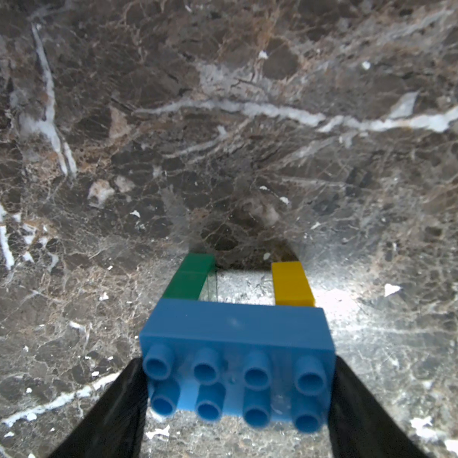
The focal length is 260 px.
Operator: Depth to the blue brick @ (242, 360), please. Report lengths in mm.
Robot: Looks like 81 millimeters.
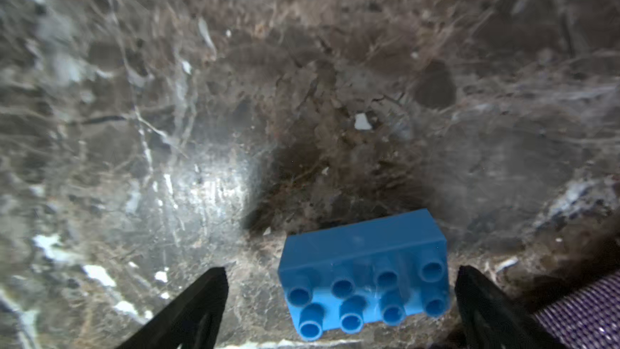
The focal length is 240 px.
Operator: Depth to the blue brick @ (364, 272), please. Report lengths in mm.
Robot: Looks like 90 millimeters.
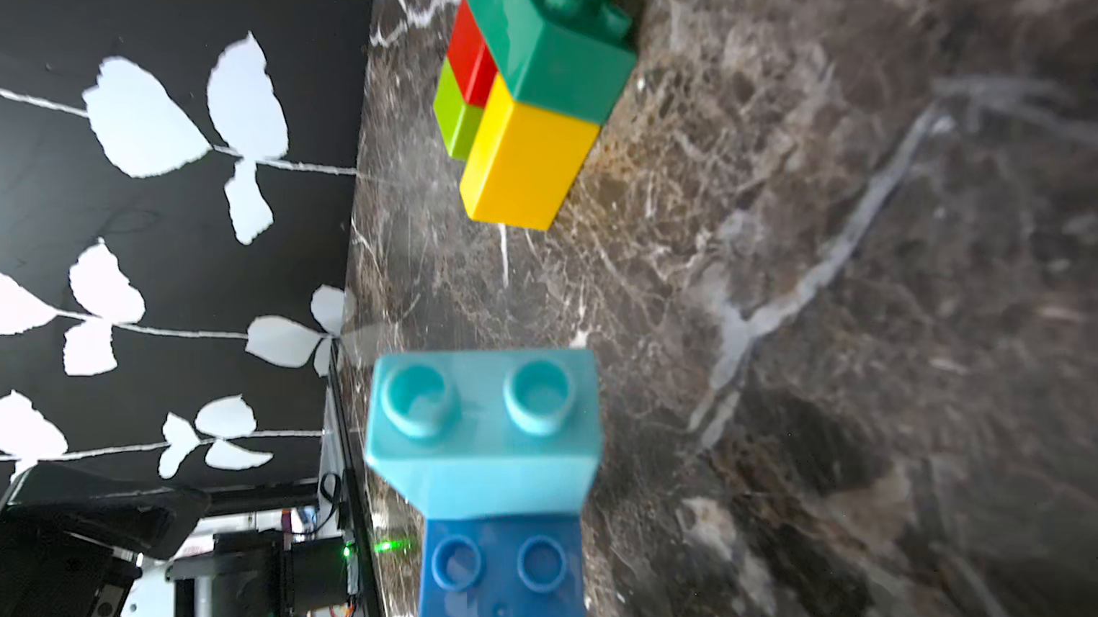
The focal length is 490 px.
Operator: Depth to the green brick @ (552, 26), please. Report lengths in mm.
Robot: Looks like 122 millimeters.
